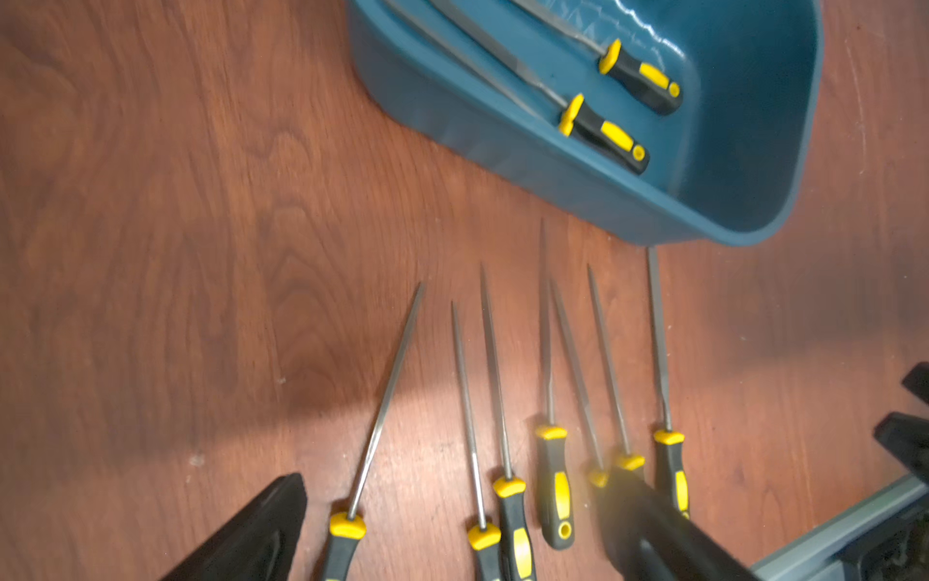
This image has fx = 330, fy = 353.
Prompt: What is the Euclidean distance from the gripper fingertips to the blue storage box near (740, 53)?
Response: 0.288 m.

